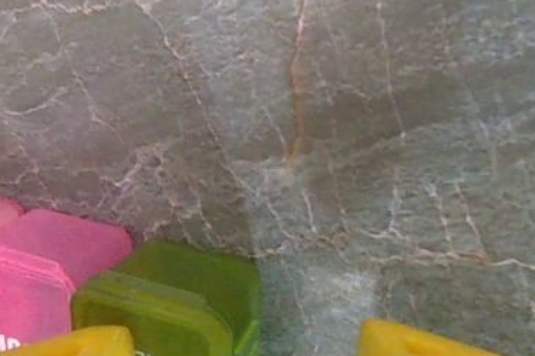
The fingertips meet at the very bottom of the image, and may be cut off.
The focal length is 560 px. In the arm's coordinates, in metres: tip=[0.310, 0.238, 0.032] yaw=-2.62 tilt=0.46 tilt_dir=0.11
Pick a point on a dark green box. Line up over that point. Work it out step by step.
Dark green box: pixel (172, 348)
Going straight down, the gripper lands at: (244, 345)
Offset right in the image ≈ -0.009 m
Offset up in the image ≈ 0.003 m
Image right, in the arm's axes = (cos(yaw), sin(yaw)) = (cos(-2.62), sin(-2.62)) = (-0.867, -0.498)
Image up, in the arm's axes = (-sin(yaw), cos(yaw)) = (0.498, -0.867)
Move = offset right · image right + offset up · image up = -0.009 · (-0.867, -0.498) + 0.003 · (0.498, -0.867) = (0.009, 0.002) m
Target = tip + move = (0.310, 0.238) + (0.009, 0.002) = (0.319, 0.240) m
Distance to move = √(0.009² + 0.002²) = 0.009 m
Lined up already (within 0.02 m)? 0.009 < 0.02, so yes
